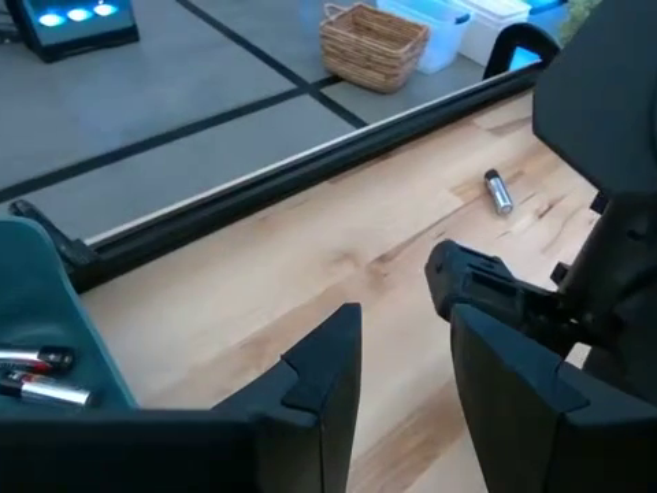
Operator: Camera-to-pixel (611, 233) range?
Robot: 17.9 centimetres.
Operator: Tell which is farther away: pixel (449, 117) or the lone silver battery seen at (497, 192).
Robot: Pixel (449, 117).
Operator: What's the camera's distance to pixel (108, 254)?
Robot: 31.0 centimetres.
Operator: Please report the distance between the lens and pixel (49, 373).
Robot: 26.3 centimetres.
